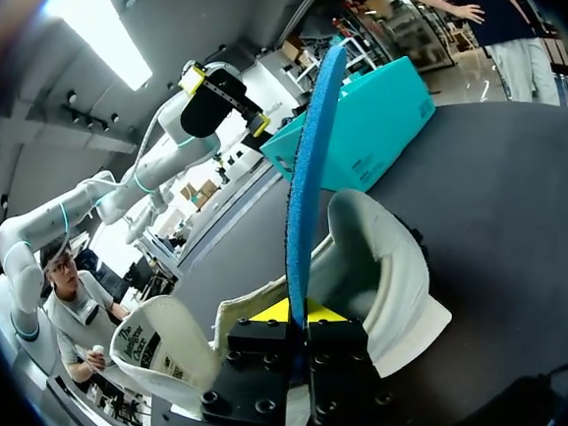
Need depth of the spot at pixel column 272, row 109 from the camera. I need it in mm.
3816 mm

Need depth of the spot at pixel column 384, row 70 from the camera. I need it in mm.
265 mm

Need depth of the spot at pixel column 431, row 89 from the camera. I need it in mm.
2305 mm

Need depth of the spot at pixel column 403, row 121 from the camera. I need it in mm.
300 mm

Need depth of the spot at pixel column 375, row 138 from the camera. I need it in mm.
289 mm

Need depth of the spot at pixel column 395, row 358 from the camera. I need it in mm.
101 mm

